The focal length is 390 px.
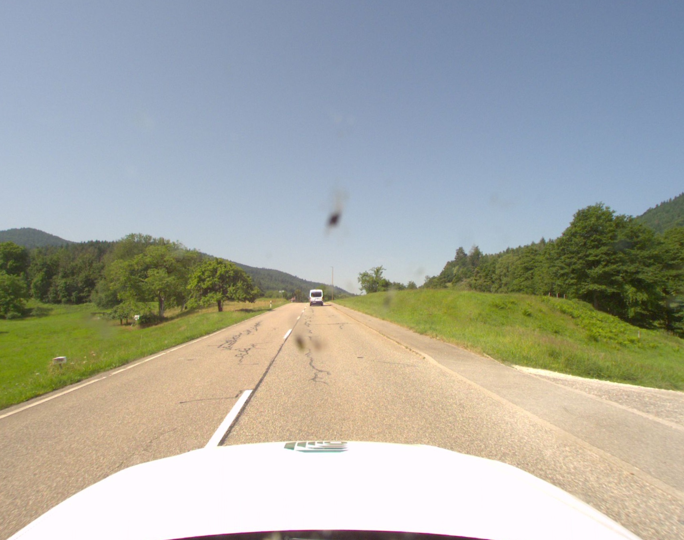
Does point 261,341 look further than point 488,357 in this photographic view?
Yes

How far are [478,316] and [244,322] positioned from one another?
588 inches

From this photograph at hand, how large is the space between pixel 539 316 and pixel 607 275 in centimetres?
3733

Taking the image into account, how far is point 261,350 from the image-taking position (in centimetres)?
1114

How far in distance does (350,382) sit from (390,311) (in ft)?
65.8

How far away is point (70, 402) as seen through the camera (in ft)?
19.3

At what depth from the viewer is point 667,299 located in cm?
6839

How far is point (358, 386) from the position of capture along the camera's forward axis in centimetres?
662

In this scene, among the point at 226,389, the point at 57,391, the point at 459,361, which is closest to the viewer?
the point at 226,389

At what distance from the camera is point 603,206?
6735 centimetres

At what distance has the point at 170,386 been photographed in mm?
7036

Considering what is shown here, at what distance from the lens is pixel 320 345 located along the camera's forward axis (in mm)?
12320

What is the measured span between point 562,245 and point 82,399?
237ft

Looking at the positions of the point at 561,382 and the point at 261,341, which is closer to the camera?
the point at 561,382

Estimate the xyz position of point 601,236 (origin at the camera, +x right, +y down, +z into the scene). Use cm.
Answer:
(3769, -465, 6087)

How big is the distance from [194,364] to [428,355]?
19.1ft

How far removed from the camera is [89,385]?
23.4 feet

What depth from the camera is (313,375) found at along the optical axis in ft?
24.7

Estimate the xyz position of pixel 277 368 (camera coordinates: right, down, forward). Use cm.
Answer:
(-145, 212, 823)

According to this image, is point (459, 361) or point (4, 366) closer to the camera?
point (459, 361)

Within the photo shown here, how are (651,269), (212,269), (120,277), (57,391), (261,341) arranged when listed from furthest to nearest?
(651,269) → (120,277) → (212,269) → (261,341) → (57,391)

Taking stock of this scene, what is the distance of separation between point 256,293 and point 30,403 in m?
35.4

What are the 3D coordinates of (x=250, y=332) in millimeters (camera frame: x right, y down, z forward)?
(-4387, 2934, 17757)
